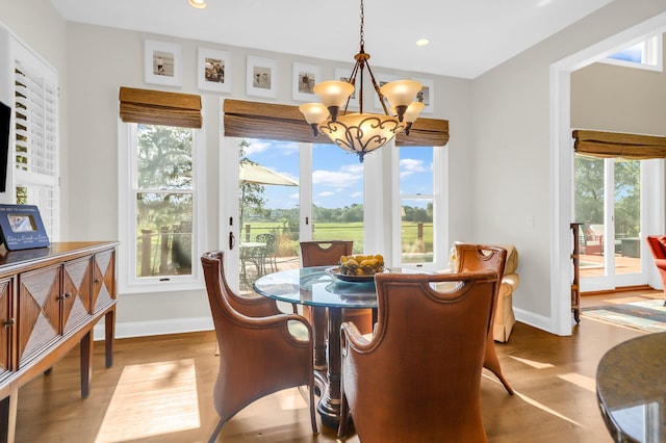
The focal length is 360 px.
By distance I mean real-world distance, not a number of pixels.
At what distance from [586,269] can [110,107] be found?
259 inches

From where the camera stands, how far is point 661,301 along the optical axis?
482cm

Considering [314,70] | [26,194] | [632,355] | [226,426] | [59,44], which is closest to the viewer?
[632,355]

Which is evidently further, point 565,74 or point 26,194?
point 565,74

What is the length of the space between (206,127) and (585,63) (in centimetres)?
372

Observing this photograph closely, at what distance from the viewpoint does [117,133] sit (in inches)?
134

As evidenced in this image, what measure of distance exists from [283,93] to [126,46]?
5.05 feet

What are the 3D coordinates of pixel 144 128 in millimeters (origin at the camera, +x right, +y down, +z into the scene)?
(-1867, -921, 3537)

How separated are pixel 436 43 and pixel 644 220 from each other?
466 cm

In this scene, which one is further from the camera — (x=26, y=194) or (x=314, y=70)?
(x=314, y=70)

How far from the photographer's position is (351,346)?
1507 millimetres

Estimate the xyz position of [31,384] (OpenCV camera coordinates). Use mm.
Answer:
(-2091, 1130, 2482)

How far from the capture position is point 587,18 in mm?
3180

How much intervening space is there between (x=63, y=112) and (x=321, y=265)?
2.69 meters

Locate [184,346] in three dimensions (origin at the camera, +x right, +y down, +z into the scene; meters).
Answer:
(-1.34, 1.13, 3.22)

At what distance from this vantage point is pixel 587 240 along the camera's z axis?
5441 mm

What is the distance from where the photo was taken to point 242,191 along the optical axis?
12.6ft

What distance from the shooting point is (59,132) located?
312 centimetres

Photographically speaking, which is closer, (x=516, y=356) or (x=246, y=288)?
(x=516, y=356)

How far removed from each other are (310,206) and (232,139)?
3.60ft

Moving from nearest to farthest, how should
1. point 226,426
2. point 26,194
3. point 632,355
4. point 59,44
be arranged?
1. point 632,355
2. point 226,426
3. point 26,194
4. point 59,44

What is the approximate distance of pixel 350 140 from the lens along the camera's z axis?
2.37 m

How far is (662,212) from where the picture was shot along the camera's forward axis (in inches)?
218
